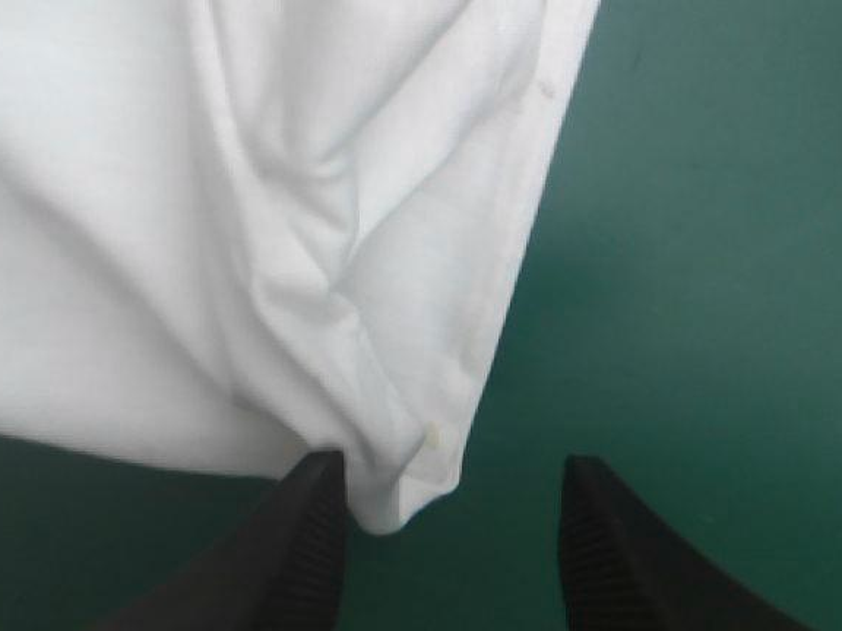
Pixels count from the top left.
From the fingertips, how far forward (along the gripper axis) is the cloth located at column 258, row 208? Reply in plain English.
About 0.7 in, forward only.
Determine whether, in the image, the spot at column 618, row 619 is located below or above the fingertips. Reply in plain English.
In the image, the spot at column 618, row 619 is below the fingertips.
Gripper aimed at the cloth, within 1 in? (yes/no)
no
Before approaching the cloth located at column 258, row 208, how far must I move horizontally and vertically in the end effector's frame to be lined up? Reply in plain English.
Go 1.3 in to the left and 1.9 in up.
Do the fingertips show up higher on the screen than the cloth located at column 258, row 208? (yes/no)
No.
